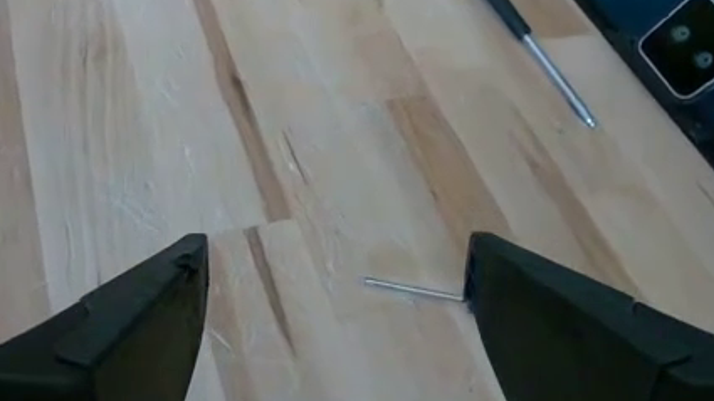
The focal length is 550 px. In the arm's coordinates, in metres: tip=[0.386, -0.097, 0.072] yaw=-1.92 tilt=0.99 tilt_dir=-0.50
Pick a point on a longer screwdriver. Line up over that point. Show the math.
Longer screwdriver: pixel (504, 0)
Going straight down, the gripper lands at: (276, 368)
Error right in the image ~ 0.125 m
Error up in the image ~ 0.205 m
Image right, in the arm's axes = (cos(yaw), sin(yaw)) = (cos(-1.92), sin(-1.92)) = (-0.342, -0.940)
Image up, in the arm's axes = (-sin(yaw), cos(yaw)) = (0.940, -0.342)
Move = error right * image right + error up * image up = 0.125 * (-0.342, -0.940) + 0.205 * (0.940, -0.342) = (0.150, -0.188) m
Goal = tip + move = (0.386, -0.097) + (0.150, -0.188) = (0.536, -0.285) m
Length of the move = sqrt(0.150**2 + (-0.188)**2) = 0.241 m
Lined up before the move (within 0.02 m)? 0.241 >= 0.02, so no
